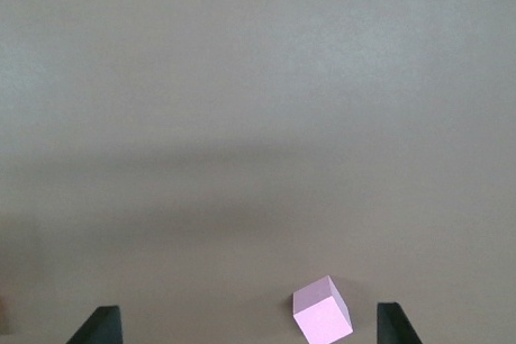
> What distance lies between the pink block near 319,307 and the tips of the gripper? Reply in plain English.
17.3 inches, roughly.
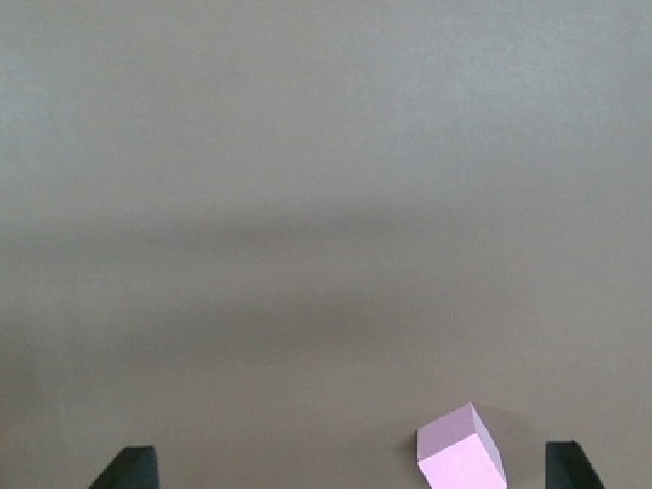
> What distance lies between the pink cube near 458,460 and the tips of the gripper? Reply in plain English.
17.7 inches, roughly.
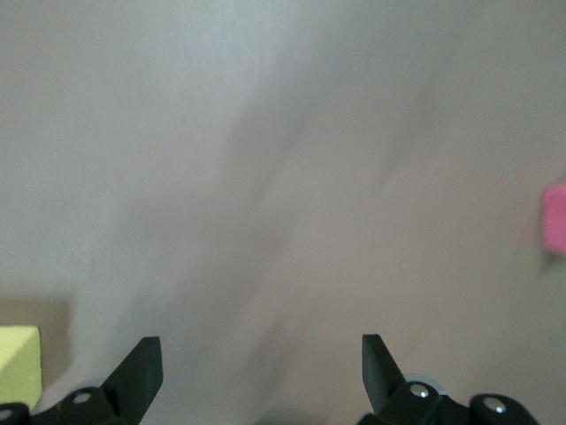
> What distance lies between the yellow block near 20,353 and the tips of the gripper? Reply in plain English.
7.3 inches, roughly.
